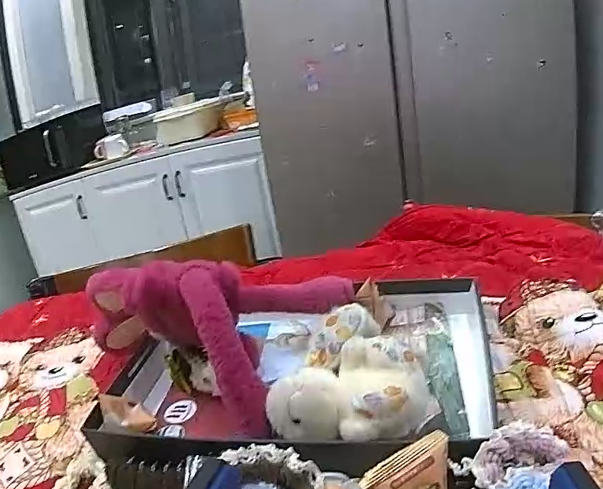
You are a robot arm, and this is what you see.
farther from camera: the fridge near (402, 26) than pixel (455, 212)?
yes

Is the cream plush bunny near (347, 393) or pixel (23, 439) the nearer one?
the cream plush bunny near (347, 393)

Tell me if the pink long-armed plush near (212, 307) is farther away than pixel (101, 390).
no

